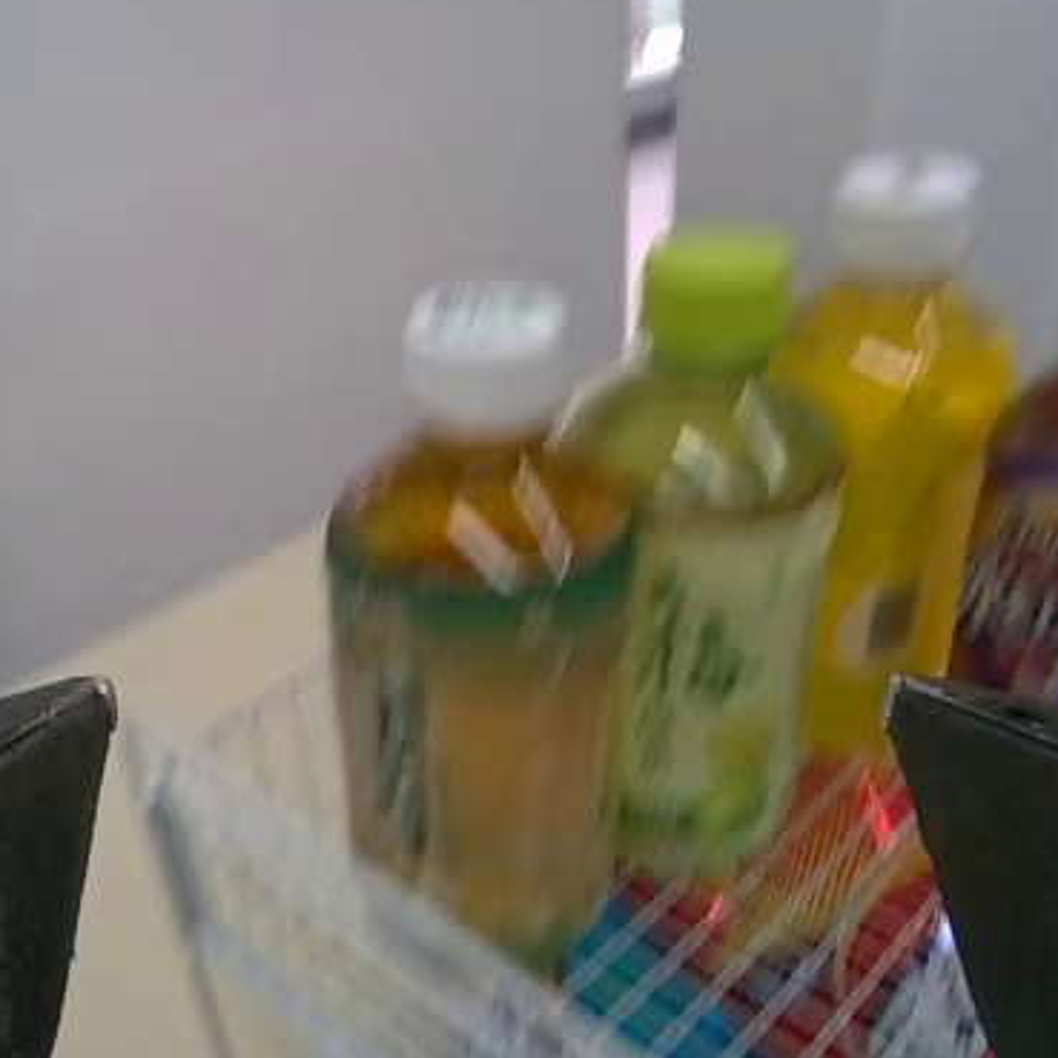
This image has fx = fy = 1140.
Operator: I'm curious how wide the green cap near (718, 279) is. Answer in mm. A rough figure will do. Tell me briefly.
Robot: I'd say 29 mm.
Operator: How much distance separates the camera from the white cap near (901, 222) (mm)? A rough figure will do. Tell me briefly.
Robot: 252 mm.
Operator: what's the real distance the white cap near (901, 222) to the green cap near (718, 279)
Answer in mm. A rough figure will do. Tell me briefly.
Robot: That's roughly 60 mm.
